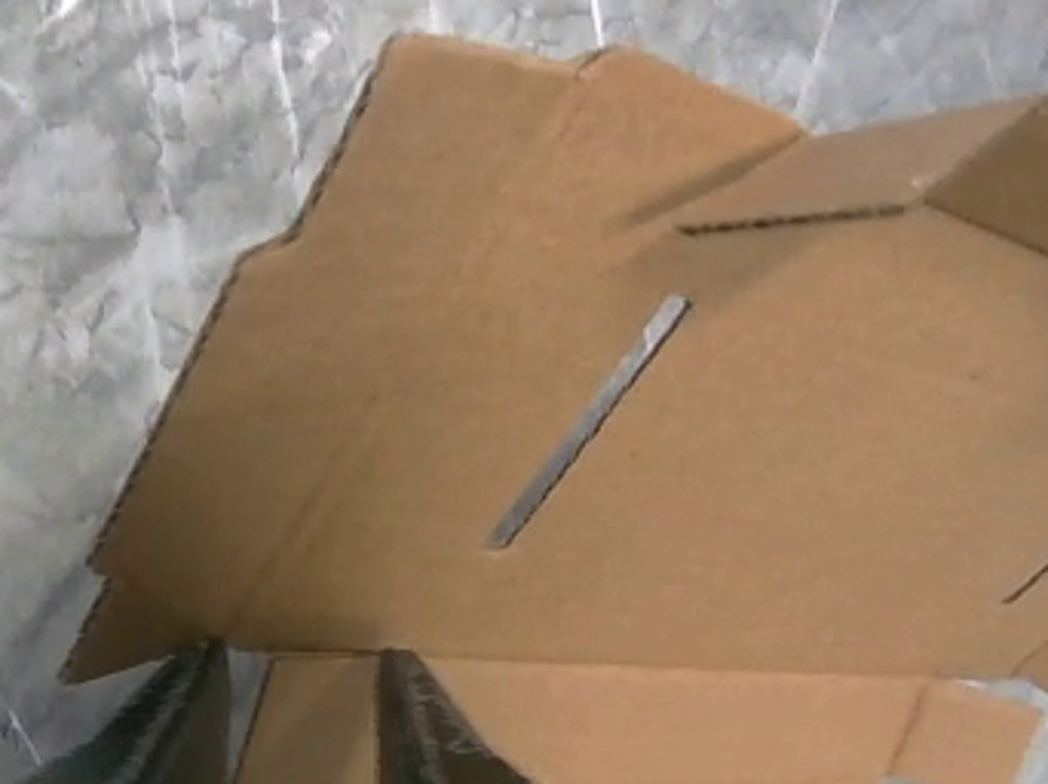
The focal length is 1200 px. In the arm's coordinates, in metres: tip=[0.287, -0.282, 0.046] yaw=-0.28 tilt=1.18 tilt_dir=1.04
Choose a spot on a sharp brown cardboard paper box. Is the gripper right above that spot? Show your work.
Sharp brown cardboard paper box: at (880, 463)
Going straight down, the gripper lands at: (285, 676)
Offset right in the image ~ 0.071 m
Offset up in the image ~ 0.031 m
Image right, in the arm's axes = (cos(yaw), sin(yaw)) = (cos(-0.28), sin(-0.28)) = (0.961, -0.276)
Image up, in the arm's axes = (-sin(yaw), cos(yaw)) = (0.276, 0.961)
Move = offset right * image right + offset up * image up = 0.071 * (0.961, -0.276) + 0.031 * (0.276, 0.961) = (0.077, 0.010) m
Goal = tip + move = (0.287, -0.282) + (0.077, 0.010) = (0.364, -0.272) m
Length of the move = sqrt(0.077**2 + 0.010**2) = 0.078 m
Lined up (within 0.02 m)? 0.078 >= 0.02, so no
